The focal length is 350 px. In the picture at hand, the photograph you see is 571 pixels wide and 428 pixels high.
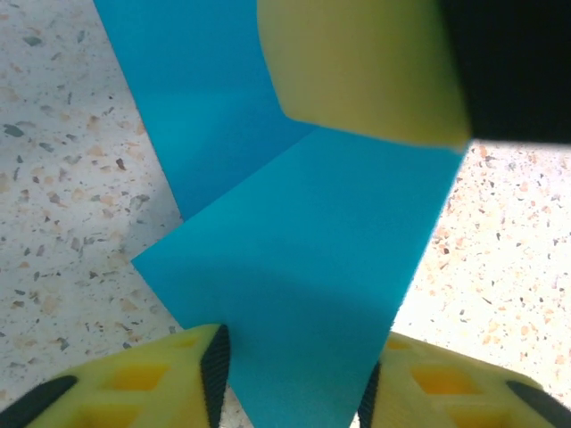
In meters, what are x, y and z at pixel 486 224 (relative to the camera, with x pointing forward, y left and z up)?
(0.124, -0.073, -0.004)

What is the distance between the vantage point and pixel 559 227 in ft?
0.428

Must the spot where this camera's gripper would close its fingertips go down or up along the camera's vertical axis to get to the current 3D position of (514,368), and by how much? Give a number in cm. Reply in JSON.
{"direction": "down", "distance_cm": 2.2}

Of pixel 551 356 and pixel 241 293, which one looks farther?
pixel 551 356

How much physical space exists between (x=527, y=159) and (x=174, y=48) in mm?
130

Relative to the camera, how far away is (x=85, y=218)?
0.325ft

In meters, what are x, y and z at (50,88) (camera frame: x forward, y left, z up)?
(0.099, 0.067, 0.036)

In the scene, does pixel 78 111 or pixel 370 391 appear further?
pixel 78 111

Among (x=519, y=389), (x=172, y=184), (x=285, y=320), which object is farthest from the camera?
(x=172, y=184)

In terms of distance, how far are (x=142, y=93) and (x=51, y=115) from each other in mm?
26

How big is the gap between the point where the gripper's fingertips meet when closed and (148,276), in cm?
4.4

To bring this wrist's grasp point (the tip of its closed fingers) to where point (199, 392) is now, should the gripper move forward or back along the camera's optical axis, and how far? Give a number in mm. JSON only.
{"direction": "back", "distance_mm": 26}

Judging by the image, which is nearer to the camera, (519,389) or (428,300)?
(519,389)

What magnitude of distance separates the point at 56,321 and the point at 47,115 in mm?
58

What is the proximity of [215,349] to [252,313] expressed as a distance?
1.3 centimetres

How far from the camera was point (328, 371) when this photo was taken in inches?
3.21

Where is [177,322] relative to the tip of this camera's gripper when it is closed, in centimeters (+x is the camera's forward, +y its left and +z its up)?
(1.0, 3.3, 0.2)

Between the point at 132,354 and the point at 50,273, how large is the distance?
0.044 m

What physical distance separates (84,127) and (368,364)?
3.89 inches

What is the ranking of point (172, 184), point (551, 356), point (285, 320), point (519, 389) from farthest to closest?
point (551, 356), point (172, 184), point (285, 320), point (519, 389)

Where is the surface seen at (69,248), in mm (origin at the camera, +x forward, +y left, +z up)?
(98, 61, -10)

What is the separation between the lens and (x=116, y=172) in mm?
101

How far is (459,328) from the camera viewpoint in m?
0.120

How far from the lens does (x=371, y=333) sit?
73 mm

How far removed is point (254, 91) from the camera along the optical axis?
10.6 centimetres

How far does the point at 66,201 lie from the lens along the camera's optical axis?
0.322 feet

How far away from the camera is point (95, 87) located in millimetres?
101
